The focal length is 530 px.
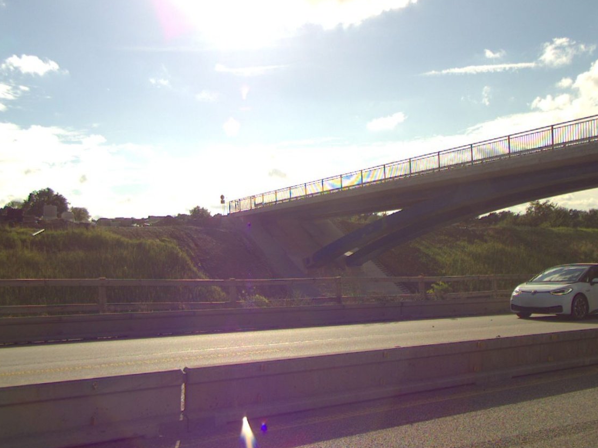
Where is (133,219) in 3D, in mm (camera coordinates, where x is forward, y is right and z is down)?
(63128, -20221, -528)

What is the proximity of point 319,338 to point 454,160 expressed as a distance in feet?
88.8

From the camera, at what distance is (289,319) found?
44.5 ft

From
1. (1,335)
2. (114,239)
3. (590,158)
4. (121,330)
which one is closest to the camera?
(1,335)

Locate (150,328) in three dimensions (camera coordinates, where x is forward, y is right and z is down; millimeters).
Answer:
(11340, -3268, 2213)

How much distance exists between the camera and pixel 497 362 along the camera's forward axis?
22.4 feet

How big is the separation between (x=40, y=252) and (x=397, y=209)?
2843 centimetres

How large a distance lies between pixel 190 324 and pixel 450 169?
26.0 m

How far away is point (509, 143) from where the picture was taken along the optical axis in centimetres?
3130

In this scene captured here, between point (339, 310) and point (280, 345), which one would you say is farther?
point (339, 310)

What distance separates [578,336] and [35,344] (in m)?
8.88

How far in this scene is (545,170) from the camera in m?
32.3

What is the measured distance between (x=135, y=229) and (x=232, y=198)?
41.4ft

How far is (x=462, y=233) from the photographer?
74.7 metres

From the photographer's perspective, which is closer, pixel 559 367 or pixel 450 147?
pixel 559 367

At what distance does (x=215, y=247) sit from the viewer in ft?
167

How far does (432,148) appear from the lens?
35.8 m

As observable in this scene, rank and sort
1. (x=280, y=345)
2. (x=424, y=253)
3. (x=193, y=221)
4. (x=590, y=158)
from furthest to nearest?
(x=424, y=253)
(x=193, y=221)
(x=590, y=158)
(x=280, y=345)

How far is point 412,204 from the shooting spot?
4067 centimetres

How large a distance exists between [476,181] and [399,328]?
1048 inches

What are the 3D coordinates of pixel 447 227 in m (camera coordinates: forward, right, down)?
(75.16, 20.14, 0.60)

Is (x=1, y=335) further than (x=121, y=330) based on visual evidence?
No

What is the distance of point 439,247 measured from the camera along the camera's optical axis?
67840 millimetres
